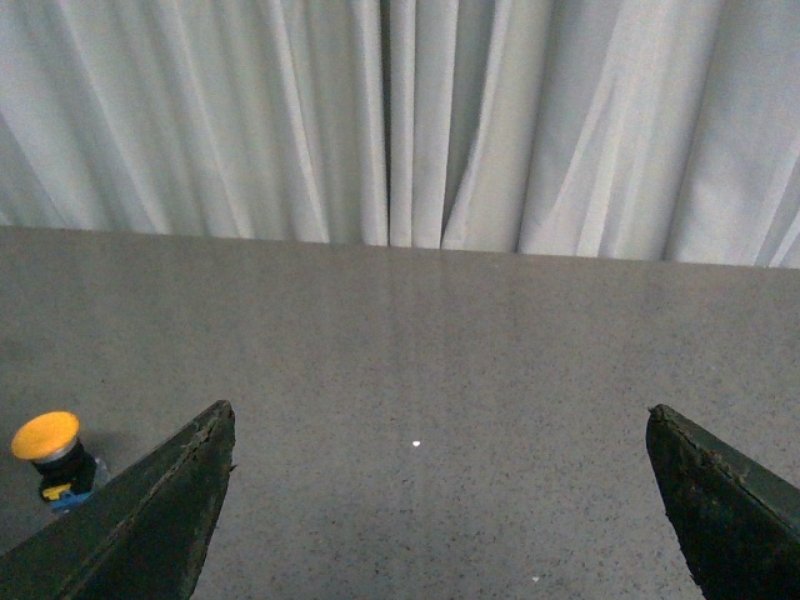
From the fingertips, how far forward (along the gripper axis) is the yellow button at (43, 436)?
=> Projected onto the approach axis, the distance from the fingertips to the yellow button at (43, 436) comes to 6.2 inches.
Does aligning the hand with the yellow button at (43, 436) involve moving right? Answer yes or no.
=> no
